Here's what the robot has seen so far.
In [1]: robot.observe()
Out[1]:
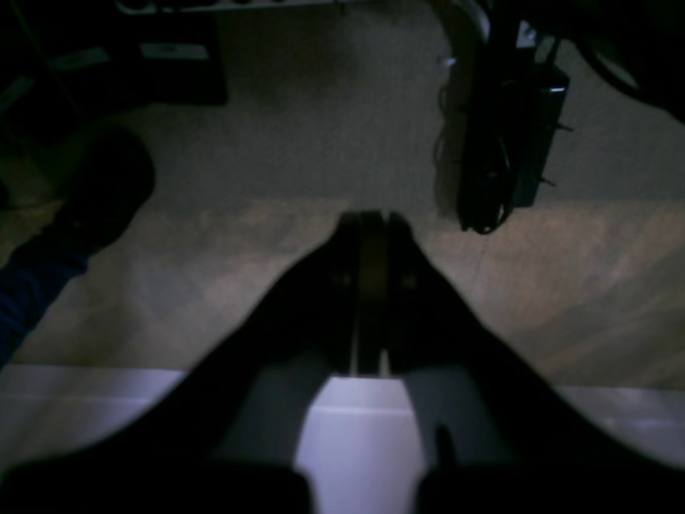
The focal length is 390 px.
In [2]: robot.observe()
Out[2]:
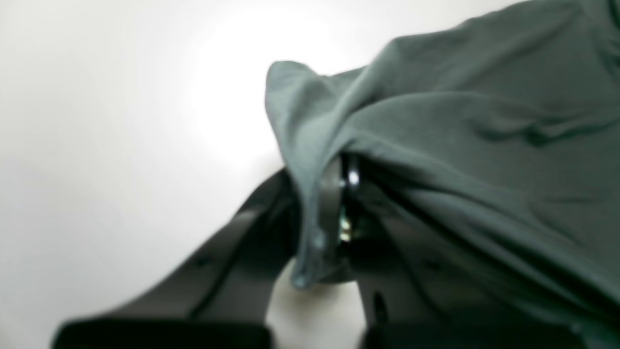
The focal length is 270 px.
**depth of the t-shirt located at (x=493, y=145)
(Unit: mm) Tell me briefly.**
It's roughly 172 millimeters from the lens.

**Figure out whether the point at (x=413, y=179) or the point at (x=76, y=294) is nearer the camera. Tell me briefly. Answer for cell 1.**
The point at (x=413, y=179) is nearer the lens.

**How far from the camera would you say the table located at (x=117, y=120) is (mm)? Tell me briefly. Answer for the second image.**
About 197 millimeters from the camera.

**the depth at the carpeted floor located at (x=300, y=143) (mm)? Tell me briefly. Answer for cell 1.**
Roughly 594 millimeters from the viewpoint.

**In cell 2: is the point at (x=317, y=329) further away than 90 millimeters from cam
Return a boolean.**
true

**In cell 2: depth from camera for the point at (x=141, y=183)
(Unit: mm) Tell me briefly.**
It's 194 millimeters away.

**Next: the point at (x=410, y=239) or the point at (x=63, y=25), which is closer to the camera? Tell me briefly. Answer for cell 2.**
The point at (x=410, y=239) is closest.

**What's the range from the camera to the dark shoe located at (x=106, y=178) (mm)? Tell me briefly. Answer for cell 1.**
598 millimeters, roughly.

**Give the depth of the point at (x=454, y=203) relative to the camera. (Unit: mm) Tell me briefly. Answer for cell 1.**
It's 635 millimeters away.

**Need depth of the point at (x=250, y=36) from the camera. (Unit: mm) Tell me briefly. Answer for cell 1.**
I'd say 504 millimeters.

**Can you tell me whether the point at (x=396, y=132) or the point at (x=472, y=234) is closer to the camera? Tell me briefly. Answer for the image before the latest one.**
The point at (x=396, y=132), by the look of it.

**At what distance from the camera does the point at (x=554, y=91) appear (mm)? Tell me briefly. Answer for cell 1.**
Roughly 464 millimeters.

